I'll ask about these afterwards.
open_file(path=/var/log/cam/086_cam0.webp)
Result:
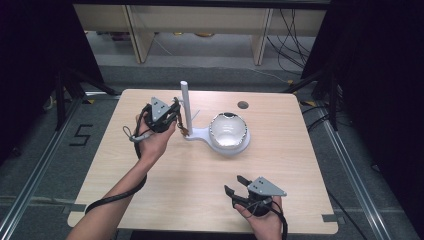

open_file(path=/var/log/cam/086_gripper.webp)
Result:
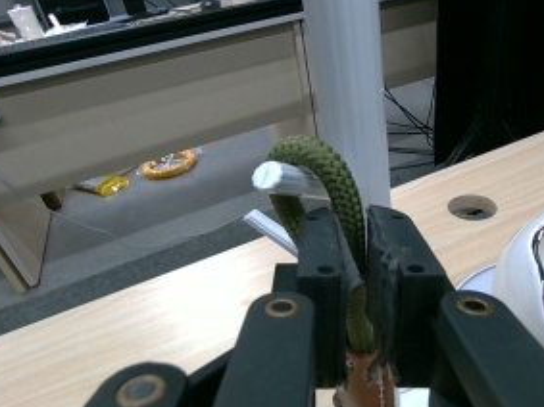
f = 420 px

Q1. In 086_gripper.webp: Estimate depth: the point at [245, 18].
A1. Its depth is about 1.32 meters.

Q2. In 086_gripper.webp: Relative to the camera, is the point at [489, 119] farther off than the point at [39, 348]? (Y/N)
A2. Y

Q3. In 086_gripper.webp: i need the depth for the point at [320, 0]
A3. That's 0.11 meters.

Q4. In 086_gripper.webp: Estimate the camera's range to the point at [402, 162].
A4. The point at [402, 162] sits about 1.77 meters away.

